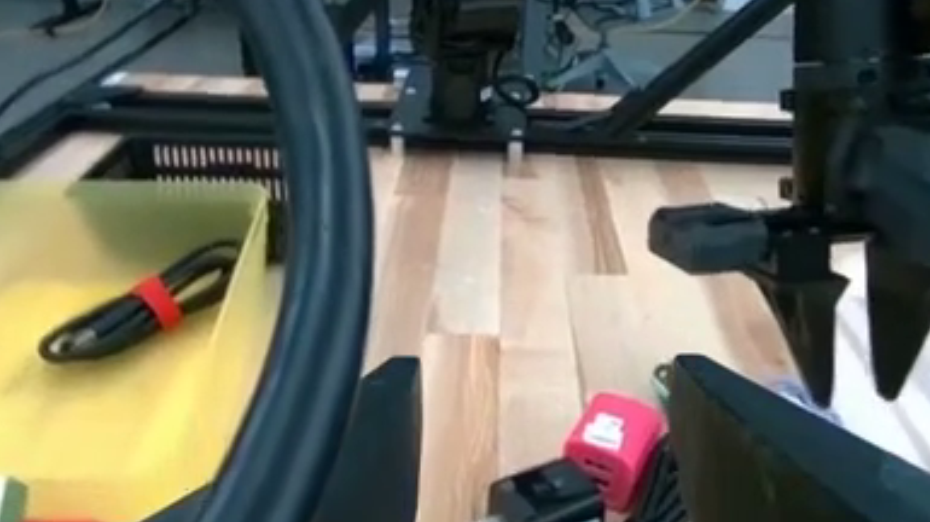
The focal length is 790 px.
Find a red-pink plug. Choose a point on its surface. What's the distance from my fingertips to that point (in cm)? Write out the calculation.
Where the fingertips would meet: pixel (556, 393), depth ≈ 11.0 cm
Red-pink plug: pixel (619, 448), depth ≈ 34.2 cm
Forward = object depth - fingertip depth = 34.2 - 11.0 = 23.2 cm
Right of the fingertips ≈ 4.9 cm
Down from the fingertips ≈ 6.5 cm
Straight-line distance = √(forward² + right² + down²) = √(23.2² + 4.9² + 6.5²) = 24.6 cm
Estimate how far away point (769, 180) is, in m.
0.708
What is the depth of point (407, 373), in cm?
9.9
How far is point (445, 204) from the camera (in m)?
0.628
